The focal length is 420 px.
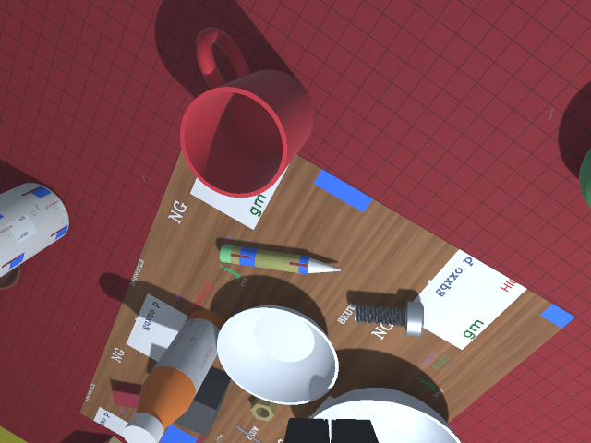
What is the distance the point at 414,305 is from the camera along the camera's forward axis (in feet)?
1.248

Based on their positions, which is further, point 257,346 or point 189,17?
point 257,346

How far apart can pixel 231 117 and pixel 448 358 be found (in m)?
0.311

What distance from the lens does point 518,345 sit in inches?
15.51

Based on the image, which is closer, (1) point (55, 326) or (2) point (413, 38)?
(2) point (413, 38)

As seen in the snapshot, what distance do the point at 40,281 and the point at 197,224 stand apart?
23.4 centimetres

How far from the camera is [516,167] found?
327mm

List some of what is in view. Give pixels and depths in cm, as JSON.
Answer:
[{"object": "marker", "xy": [273, 260], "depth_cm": 39.3}, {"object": "block", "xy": [206, 402], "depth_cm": 45.4}, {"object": "nut", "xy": [263, 409], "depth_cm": 50.6}, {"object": "bolt", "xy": [394, 317], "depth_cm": 38.6}, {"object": "bottle", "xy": [175, 377], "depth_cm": 37.7}, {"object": "bowl", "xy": [278, 354], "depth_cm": 46.0}]

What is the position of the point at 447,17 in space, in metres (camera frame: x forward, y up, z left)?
(0.294, 0.143, -0.106)

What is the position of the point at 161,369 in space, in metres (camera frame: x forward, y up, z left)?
(0.383, -0.135, 0.123)

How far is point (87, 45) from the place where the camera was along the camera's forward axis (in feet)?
1.180

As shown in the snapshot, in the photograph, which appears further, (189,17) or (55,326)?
(55,326)

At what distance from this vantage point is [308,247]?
0.398 metres

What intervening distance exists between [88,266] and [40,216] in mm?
86

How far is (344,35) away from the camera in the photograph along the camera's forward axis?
12.31 inches

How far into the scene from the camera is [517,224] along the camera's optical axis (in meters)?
0.346

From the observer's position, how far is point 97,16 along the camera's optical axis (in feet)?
1.138

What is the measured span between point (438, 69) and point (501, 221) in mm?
136
